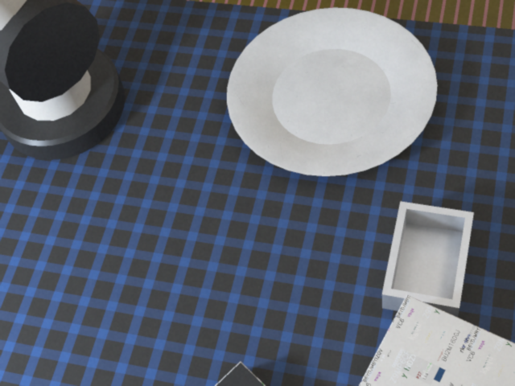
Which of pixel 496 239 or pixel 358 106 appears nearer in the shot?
pixel 496 239

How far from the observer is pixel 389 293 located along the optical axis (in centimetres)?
77.8

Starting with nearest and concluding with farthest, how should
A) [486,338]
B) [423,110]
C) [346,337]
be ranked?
[486,338] < [346,337] < [423,110]

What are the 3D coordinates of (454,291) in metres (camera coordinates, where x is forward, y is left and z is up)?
(0.771, -0.174, -0.087)

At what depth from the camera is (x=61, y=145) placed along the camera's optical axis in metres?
0.915

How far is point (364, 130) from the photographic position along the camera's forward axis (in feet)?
2.963

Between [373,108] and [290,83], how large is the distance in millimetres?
96

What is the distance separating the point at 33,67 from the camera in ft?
2.693

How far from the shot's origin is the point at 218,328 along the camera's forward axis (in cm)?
81.6

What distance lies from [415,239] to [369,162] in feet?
0.300

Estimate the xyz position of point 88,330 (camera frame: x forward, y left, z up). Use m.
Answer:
(0.832, 0.161, -0.132)

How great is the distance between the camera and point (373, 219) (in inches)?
33.59

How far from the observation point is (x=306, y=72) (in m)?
0.951

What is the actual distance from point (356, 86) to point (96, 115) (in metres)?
0.278

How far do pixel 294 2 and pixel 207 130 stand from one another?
1.201m

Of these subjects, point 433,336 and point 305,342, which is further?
point 305,342

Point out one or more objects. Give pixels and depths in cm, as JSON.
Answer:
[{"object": "plate", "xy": [331, 92], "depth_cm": 93.4}]

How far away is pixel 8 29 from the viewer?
78.8 cm
